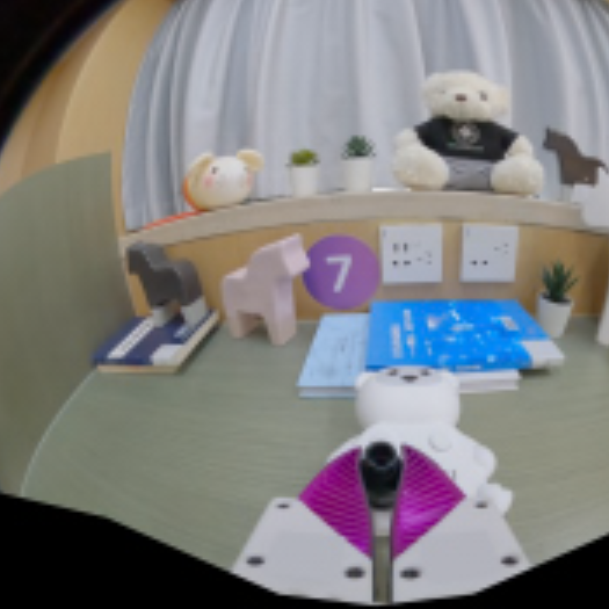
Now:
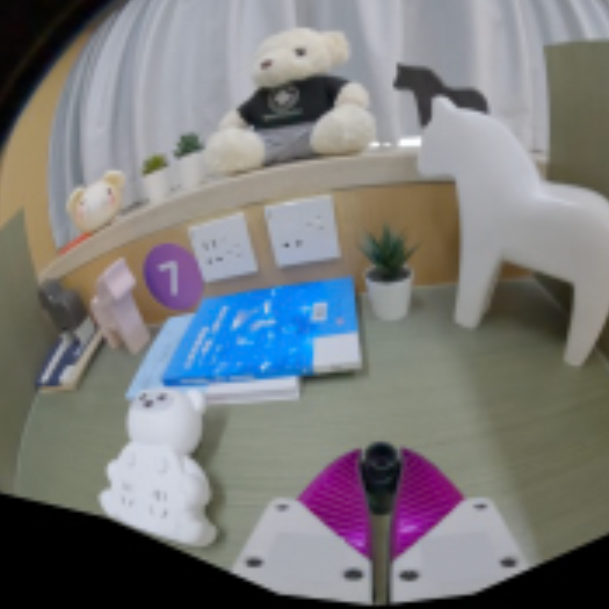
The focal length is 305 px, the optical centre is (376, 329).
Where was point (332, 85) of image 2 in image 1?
[503, 133]
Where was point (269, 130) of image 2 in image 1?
[452, 158]
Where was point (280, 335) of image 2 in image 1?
[486, 337]
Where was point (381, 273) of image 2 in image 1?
[551, 297]
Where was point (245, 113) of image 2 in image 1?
[423, 135]
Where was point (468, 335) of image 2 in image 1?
[607, 351]
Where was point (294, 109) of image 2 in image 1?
[476, 145]
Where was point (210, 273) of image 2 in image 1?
[392, 275]
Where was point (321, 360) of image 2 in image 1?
[538, 356]
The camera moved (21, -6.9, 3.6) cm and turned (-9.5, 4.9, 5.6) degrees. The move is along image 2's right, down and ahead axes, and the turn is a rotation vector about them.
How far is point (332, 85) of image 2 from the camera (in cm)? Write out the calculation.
Match in image 1: (503, 133)
Lens distortion: too large to triangulate
Depth ≈ 31.7 cm
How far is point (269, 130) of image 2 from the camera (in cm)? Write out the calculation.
Match in image 1: (452, 158)
Lens distortion: too large to triangulate
Depth ≈ 34.2 cm
